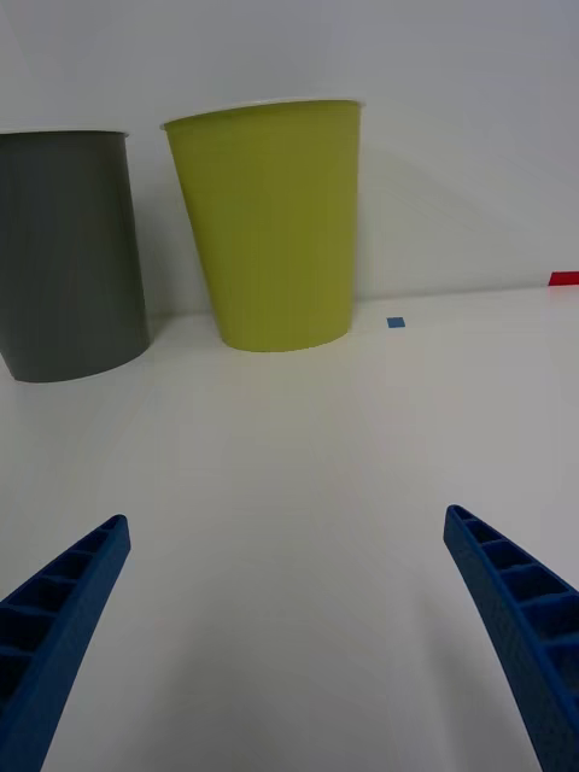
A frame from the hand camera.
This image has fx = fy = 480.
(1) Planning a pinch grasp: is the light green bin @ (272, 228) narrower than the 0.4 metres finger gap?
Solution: yes
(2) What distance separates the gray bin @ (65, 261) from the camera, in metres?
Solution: 0.446 metres.
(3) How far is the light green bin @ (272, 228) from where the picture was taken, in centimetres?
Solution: About 44.4 centimetres.
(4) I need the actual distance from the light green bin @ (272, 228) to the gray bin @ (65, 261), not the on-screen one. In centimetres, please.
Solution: It comes to 19.8 centimetres.
